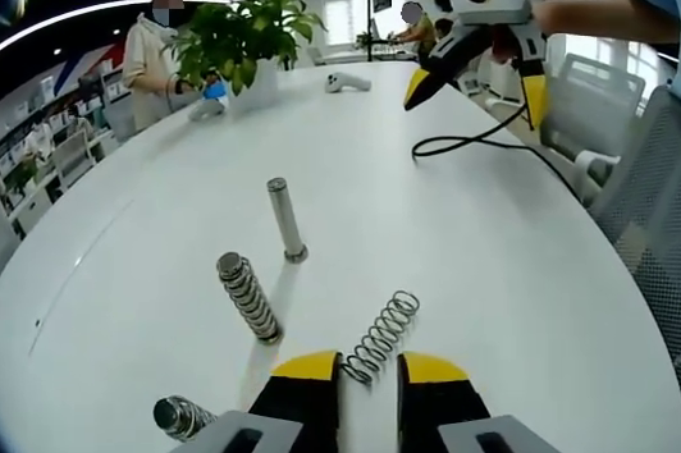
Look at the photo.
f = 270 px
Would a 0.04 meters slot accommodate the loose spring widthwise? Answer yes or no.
Yes.
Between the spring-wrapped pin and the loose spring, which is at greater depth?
That would be the loose spring.
